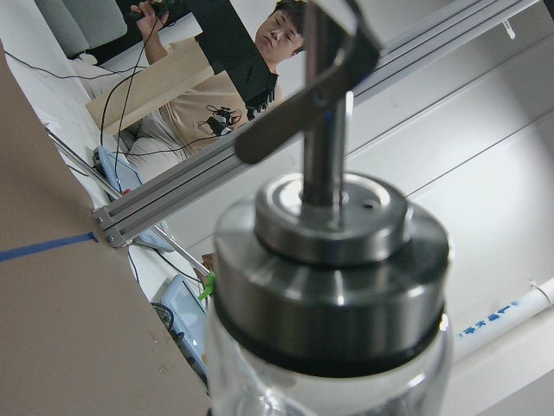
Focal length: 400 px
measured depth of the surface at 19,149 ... 53.2 centimetres
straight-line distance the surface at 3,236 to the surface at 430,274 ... 42.4 centimetres
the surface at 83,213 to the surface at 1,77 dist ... 23.7 centimetres
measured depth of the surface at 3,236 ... 41.3 centimetres
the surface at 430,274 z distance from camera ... 17.3 centimetres
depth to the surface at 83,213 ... 59.3 centimetres
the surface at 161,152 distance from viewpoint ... 155.4 centimetres
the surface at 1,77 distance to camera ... 59.2 centimetres
